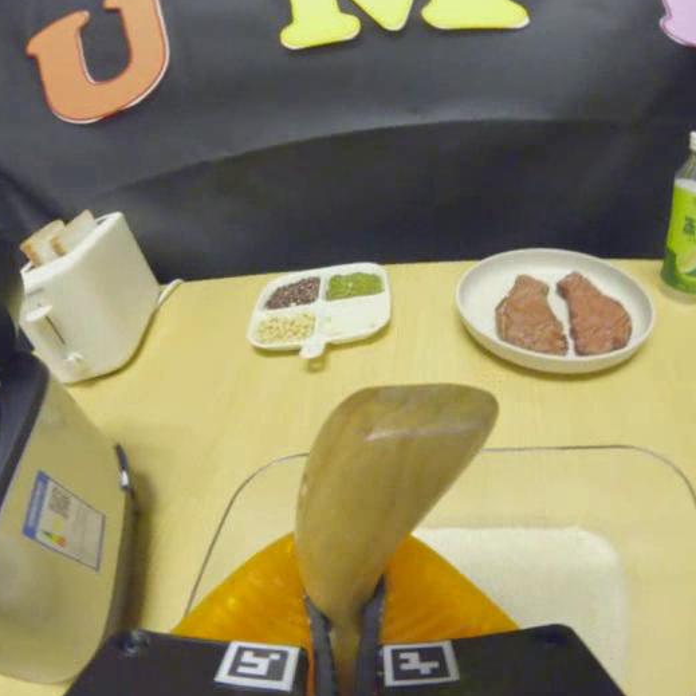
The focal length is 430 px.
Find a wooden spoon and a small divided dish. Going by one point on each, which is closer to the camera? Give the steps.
Wooden spoon: at (400, 437), depth: about 7.5 cm
Small divided dish: at (327, 310), depth: about 48.0 cm
Compare the depths: 7.5 < 48.0
Answer: wooden spoon
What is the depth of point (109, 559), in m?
0.22
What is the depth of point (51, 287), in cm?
37.7
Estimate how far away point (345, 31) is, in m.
0.43
